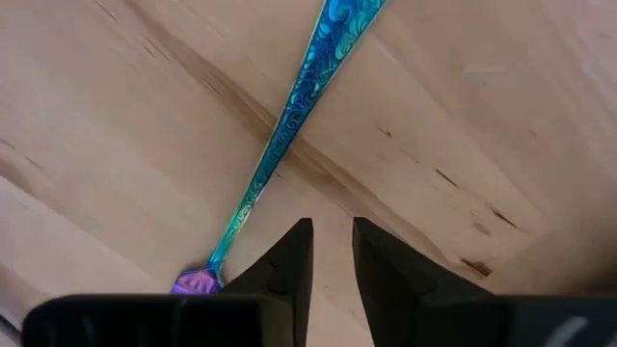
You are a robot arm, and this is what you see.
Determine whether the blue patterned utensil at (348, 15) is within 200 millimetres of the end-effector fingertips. yes
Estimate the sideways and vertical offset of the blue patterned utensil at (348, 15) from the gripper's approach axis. right 3 millimetres, up 69 millimetres
